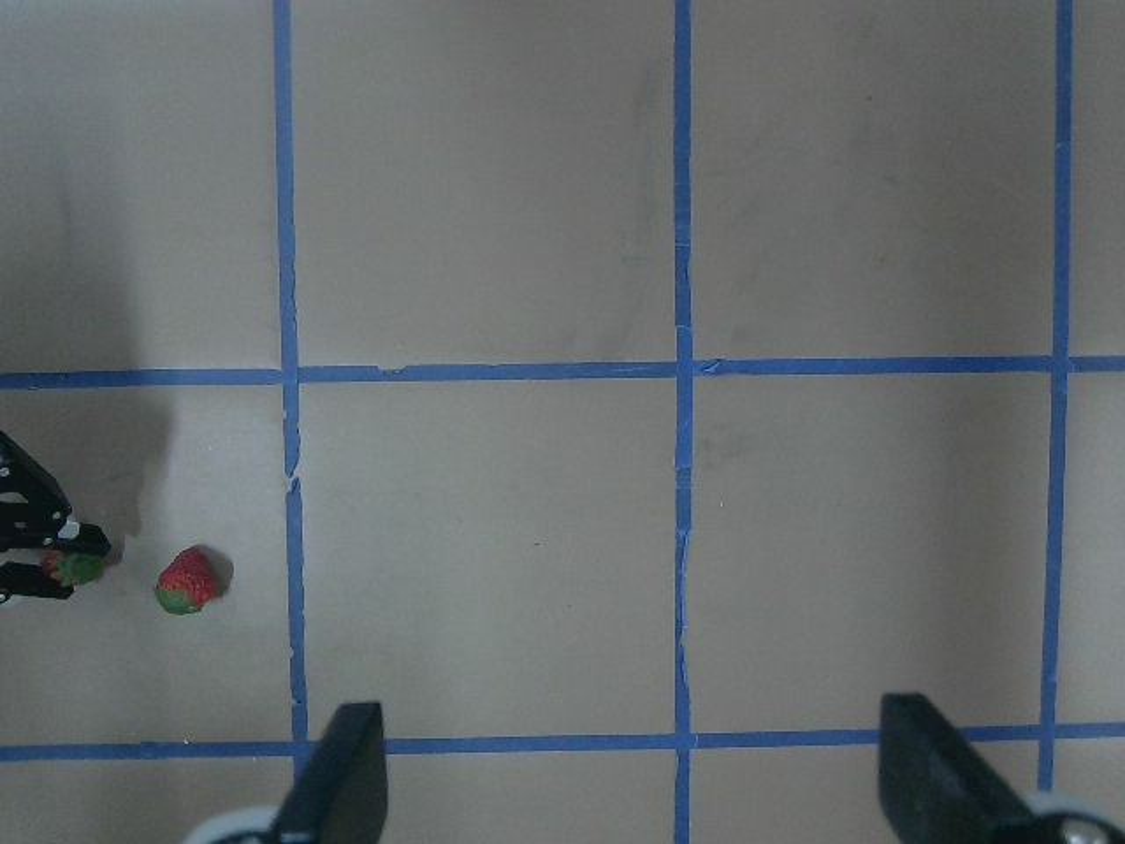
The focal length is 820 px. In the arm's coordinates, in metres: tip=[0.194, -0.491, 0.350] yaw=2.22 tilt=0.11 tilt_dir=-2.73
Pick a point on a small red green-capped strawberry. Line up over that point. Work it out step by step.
Small red green-capped strawberry: pixel (188, 584)
Spot straight below the gripper: (577, 517)
Gap right in the picture ≈ -0.233 m
Gap up in the picture ≈ -0.032 m
Picture right, in the arm's axes = (cos(yaw), sin(yaw)) = (cos(2.22), sin(2.22)) = (-0.605, 0.797)
Picture up, in the arm's axes = (-sin(yaw), cos(yaw)) = (-0.797, -0.605)
Move = gap right · picture right + gap up · picture up = -0.233 · (-0.605, 0.797) + (-0.032) · (-0.797, -0.605) = (0.166, -0.166) m
Target = tip + move = (0.194, -0.491) + (0.166, -0.166) = (0.360, -0.657) m
Length of the move = √(0.166² + (-0.166)²) = 0.235 m
Already lined up (within 0.02 m)? 0.235 ≥ 0.02, so no
